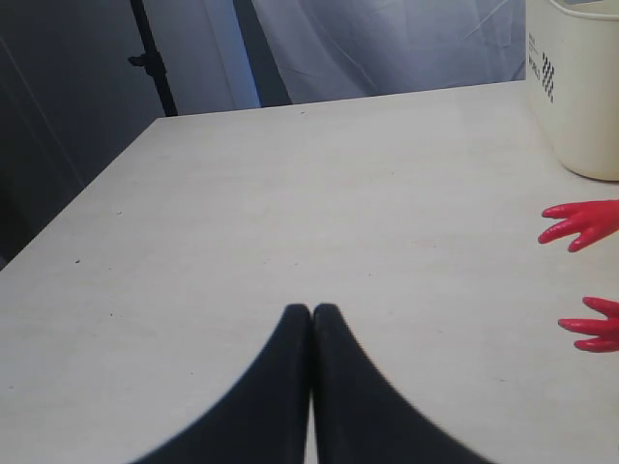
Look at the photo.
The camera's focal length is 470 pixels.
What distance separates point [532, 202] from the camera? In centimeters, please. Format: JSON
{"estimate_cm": 41.3}

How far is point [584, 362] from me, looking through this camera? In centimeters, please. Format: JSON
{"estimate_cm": 28.3}

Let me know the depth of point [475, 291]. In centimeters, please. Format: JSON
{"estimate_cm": 34.3}

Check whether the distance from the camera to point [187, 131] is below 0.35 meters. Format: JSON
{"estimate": false}

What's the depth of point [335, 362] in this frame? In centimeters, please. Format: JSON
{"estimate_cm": 8.7}

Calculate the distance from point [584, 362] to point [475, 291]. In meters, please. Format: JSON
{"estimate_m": 0.080}

